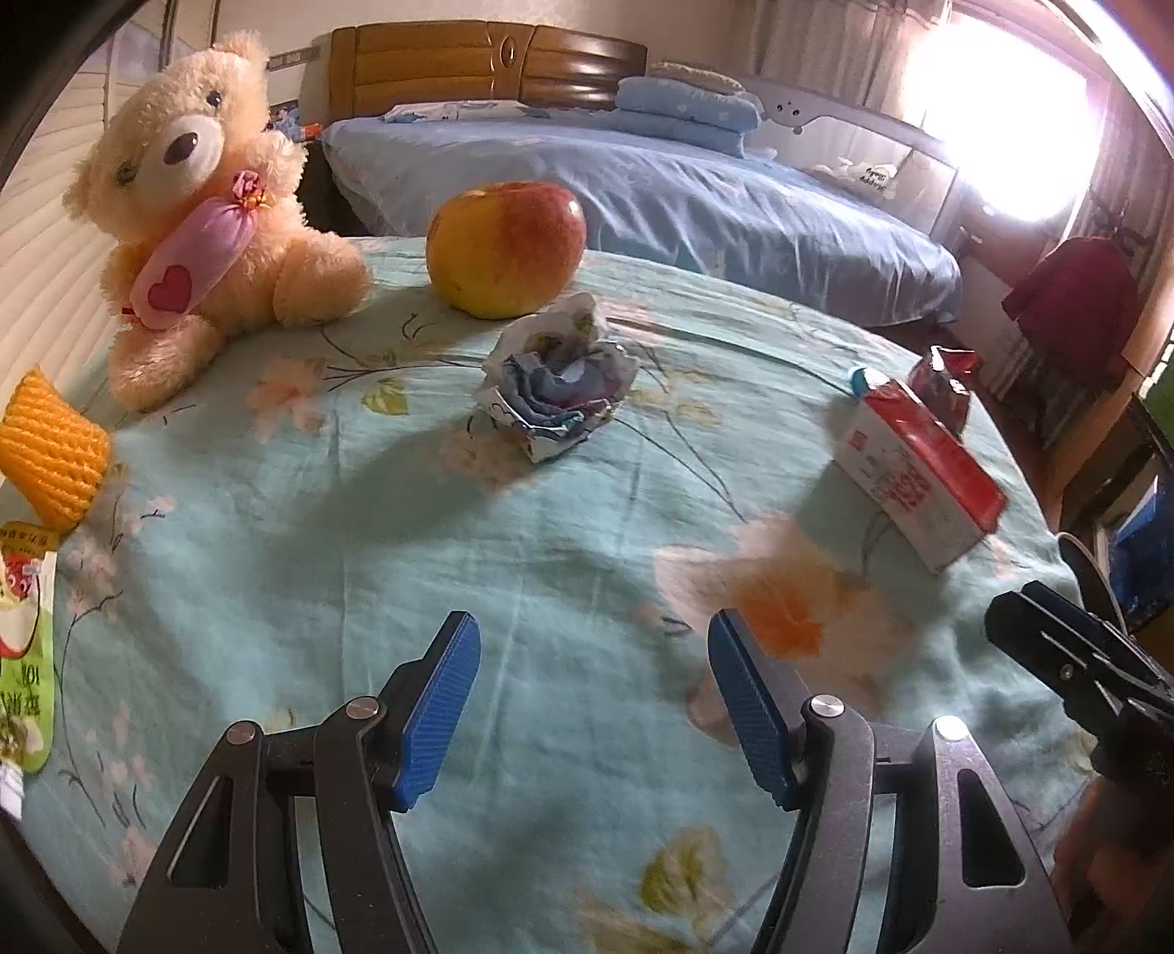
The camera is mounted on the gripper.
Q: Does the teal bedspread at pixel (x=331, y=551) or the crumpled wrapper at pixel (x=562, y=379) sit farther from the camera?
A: the crumpled wrapper
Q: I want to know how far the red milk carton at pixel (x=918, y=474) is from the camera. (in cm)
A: roughly 16.2 centimetres
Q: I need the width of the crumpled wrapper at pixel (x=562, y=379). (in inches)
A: roughly 2.2 inches
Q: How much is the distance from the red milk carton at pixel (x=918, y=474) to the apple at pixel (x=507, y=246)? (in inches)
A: roughly 8.9 inches
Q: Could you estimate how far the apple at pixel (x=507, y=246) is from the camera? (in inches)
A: roughly 8.1 inches
